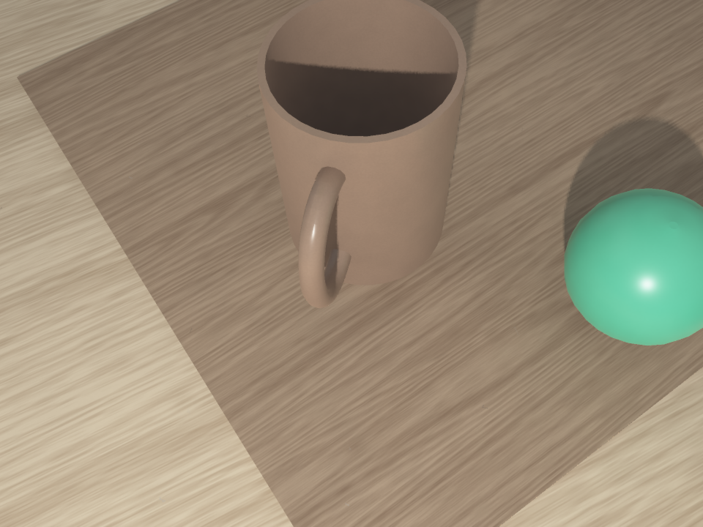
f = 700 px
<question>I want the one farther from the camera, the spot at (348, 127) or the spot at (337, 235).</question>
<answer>the spot at (348, 127)</answer>
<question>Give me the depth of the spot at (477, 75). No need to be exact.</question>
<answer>402 millimeters</answer>
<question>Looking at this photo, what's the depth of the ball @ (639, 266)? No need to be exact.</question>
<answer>271 millimeters</answer>
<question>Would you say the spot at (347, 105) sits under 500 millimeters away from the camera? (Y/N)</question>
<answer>Y</answer>
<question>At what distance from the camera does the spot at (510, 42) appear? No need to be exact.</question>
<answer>414 millimeters</answer>
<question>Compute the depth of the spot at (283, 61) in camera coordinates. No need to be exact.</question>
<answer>288 millimeters</answer>
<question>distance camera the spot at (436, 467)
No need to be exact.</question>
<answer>296 millimeters</answer>
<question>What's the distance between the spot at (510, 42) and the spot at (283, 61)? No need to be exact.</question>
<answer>181 millimeters</answer>
